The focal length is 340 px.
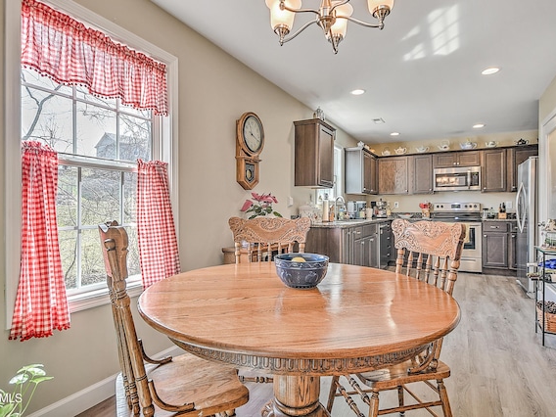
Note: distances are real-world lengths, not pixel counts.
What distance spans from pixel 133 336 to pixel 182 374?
0.47 meters

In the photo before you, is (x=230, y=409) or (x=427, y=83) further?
(x=427, y=83)

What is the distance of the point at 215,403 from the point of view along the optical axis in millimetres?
1104

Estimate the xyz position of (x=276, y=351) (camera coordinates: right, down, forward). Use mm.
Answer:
(-3, 341, 805)

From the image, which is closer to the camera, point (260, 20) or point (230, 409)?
point (230, 409)

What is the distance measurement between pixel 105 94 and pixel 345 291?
5.90 ft

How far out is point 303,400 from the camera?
1.27 metres

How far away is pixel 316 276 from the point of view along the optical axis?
4.38ft

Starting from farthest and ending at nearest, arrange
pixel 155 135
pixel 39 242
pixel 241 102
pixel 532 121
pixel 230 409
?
1. pixel 532 121
2. pixel 241 102
3. pixel 155 135
4. pixel 39 242
5. pixel 230 409

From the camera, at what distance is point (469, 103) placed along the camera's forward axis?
4.42 m

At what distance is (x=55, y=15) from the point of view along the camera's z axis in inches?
69.6

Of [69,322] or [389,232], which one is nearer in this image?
[69,322]

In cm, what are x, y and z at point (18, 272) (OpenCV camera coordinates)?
(-123, 30, 163)

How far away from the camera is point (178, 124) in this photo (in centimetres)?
257

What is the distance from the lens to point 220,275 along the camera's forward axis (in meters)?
1.63

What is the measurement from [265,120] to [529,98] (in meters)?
3.37

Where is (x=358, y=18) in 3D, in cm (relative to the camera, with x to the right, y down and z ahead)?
(60, -141, 250)

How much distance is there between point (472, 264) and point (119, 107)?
598cm

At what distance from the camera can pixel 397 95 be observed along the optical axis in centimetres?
412

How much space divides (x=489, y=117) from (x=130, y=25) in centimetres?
515

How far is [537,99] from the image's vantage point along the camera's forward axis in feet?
14.0

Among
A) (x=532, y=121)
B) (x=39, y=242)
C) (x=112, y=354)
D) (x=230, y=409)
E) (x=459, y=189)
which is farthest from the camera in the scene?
(x=459, y=189)

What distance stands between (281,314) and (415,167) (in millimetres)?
6408
